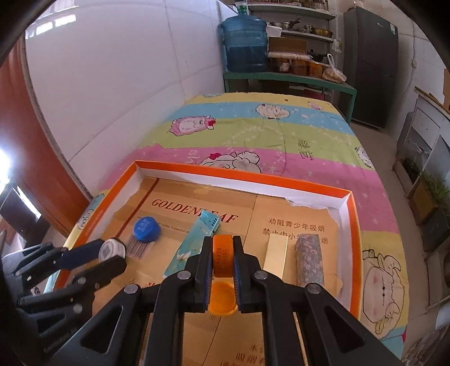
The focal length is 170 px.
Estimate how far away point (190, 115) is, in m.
0.421
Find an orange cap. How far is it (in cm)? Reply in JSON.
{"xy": [223, 255], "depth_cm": 10.2}
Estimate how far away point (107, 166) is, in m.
0.295
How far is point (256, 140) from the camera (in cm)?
29.6
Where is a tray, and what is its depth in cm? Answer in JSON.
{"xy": [225, 172], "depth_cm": 20.3}
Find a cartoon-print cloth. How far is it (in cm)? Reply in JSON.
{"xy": [267, 135], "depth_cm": 30.6}
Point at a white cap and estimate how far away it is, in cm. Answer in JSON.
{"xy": [111, 250], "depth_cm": 13.1}
